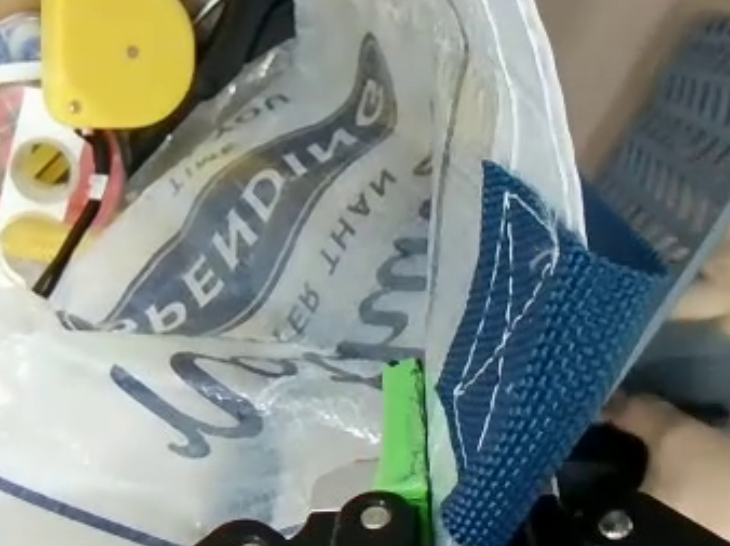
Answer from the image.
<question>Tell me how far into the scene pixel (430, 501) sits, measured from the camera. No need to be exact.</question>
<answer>roughly 11 centimeters</answer>
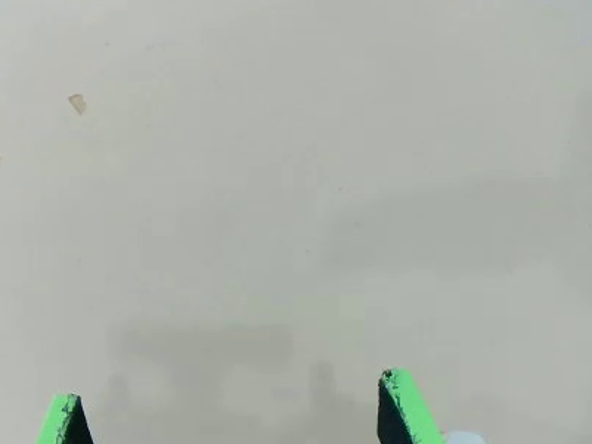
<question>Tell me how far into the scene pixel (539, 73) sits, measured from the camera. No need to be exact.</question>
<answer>roughly 26 centimeters</answer>
